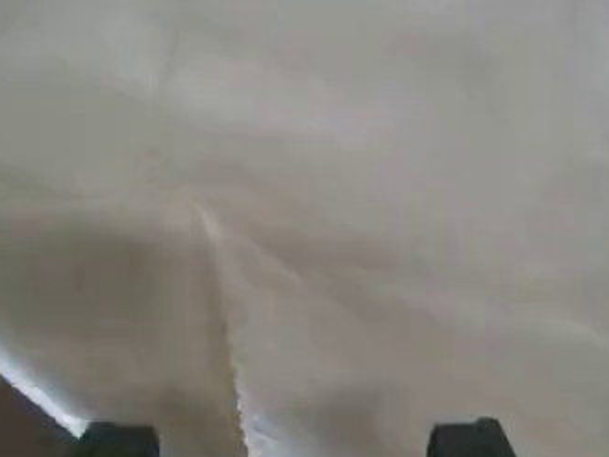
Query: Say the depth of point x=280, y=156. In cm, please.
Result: 23.4 centimeters
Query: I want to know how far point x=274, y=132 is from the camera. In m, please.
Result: 0.233 meters
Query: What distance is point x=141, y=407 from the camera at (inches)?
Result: 9.4 inches
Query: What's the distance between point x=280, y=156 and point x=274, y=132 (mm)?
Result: 8 millimeters
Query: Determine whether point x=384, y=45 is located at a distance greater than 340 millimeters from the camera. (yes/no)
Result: no
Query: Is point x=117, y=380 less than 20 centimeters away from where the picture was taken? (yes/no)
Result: no
